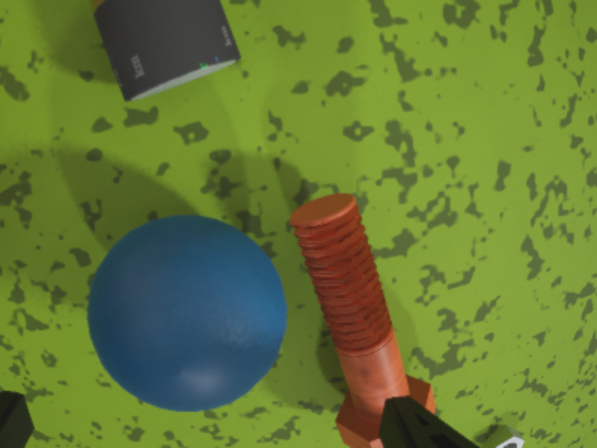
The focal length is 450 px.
Question: Check whether the distance from the camera to the ball located at (186, 312) is below 4 centimeters. Answer yes or no.
Answer: no

Question: Could you estimate how far the nut located at (502, 439) is from the camera (centimetres)? Round it.
Answer: 14

Question: Quick one: depth of the spot at (409, 171) (centimetres)? Round it.
Answer: 11

Question: In the actual world, the bolt located at (355, 319) is how far from the nut located at (502, 439) (centimetres)? Round it.
Answer: 9

Question: How far away does the spot at (85, 89) sit from the point where this was shot (centimetres)? Round it.
Answer: 10

Question: Could you tell me how far apart the spot at (531, 136) and the spot at (303, 38) really are (centimetres)? Round it.
Answer: 7

Question: I'd like the distance from the camera to the spot at (531, 136). (Unit: centimetres) Round it.
Answer: 12

Question: What distance is there between the ball located at (186, 312) and the spot at (409, 109) (centimetres)? Round it.
Answer: 7

